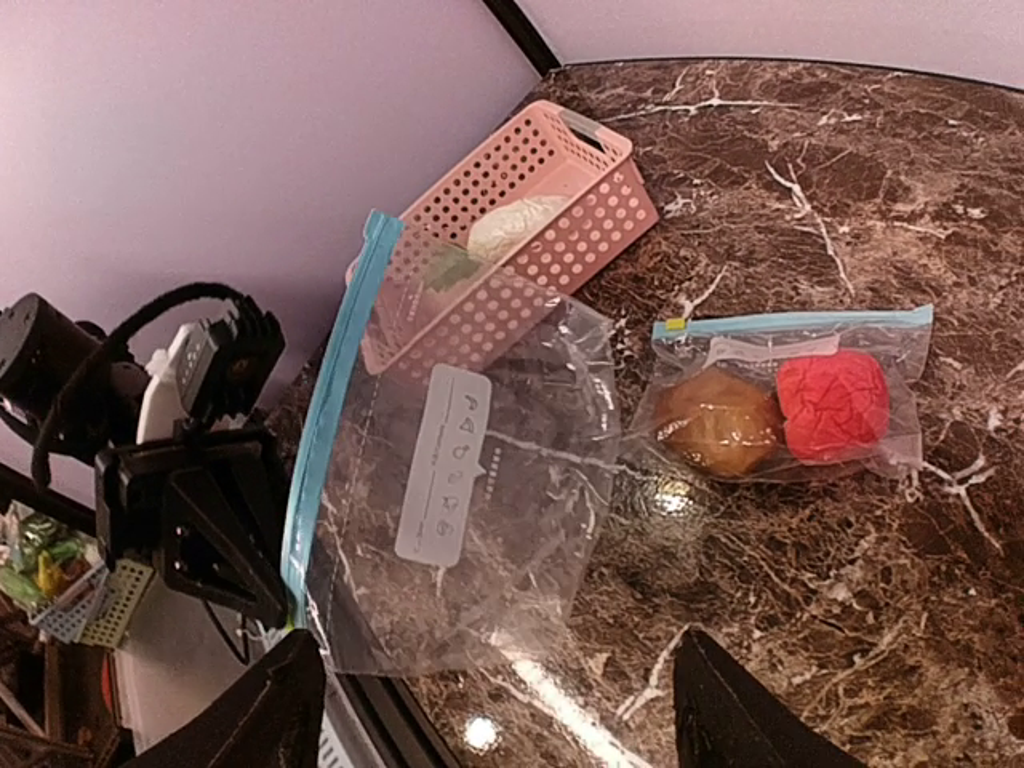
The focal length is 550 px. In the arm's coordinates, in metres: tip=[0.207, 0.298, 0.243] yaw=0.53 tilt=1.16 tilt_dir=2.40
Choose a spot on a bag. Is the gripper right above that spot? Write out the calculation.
Bag: pixel (791, 396)
Going straight down, the gripper lands at: (739, 687)
Gap right in the picture ≈ 0.066 m
Gap up in the picture ≈ 0.136 m
Picture right, in the arm's axes = (cos(yaw), sin(yaw)) = (cos(0.53), sin(0.53)) = (0.863, 0.506)
Picture up, in the arm's axes = (-sin(yaw), cos(yaw)) = (-0.506, 0.863)
Move = gap right · picture right + gap up · picture up = 0.066 · (0.863, 0.506) + 0.136 · (-0.506, 0.863) = (-0.012, 0.151) m
New position = tip + move = (0.207, 0.298) + (-0.012, 0.151) = (0.195, 0.449) m
Length of the move = √((-0.012)² + 0.151²) = 0.151 m
Lined up (within 0.02 m)? 0.151 ≥ 0.02, so no
